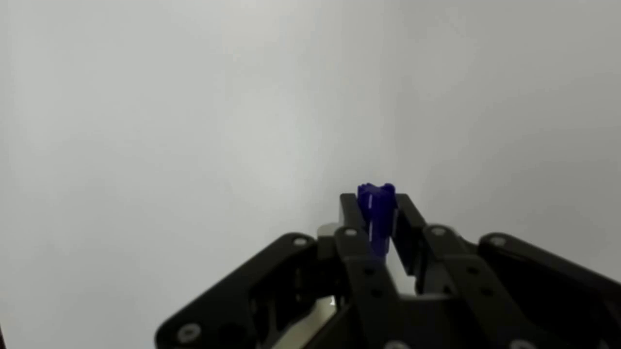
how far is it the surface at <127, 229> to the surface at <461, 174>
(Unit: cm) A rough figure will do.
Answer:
35
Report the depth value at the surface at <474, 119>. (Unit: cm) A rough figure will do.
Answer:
32
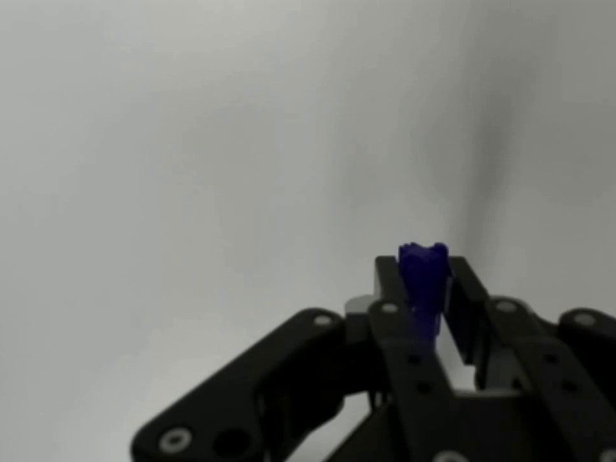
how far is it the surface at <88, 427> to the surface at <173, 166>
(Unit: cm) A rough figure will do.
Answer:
19
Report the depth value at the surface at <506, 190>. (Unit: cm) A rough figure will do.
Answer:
23
